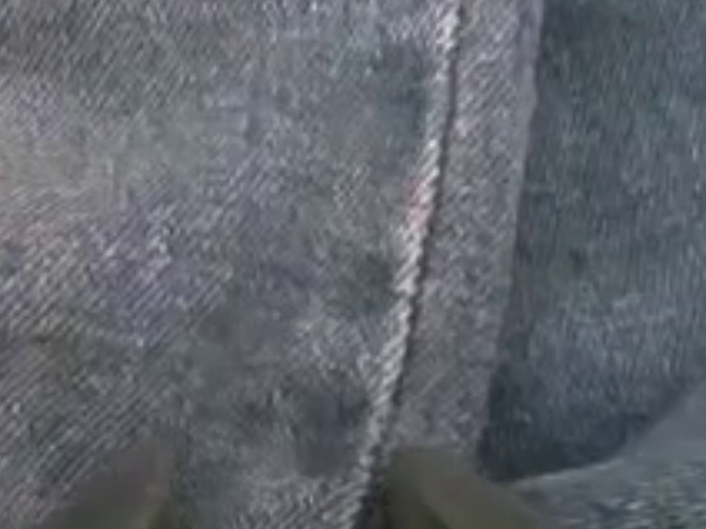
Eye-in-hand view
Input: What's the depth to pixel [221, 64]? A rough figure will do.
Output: 12 centimeters
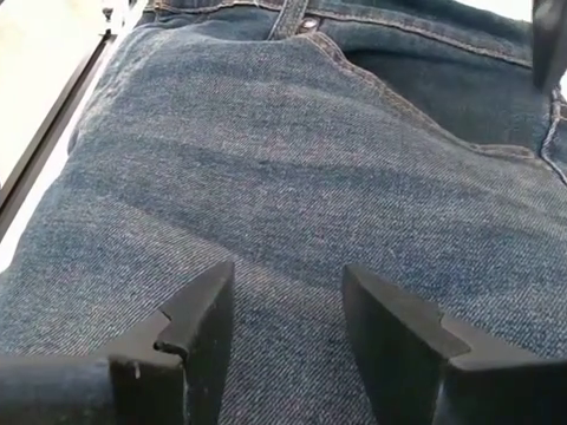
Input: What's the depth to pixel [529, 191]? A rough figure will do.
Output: 17 centimeters
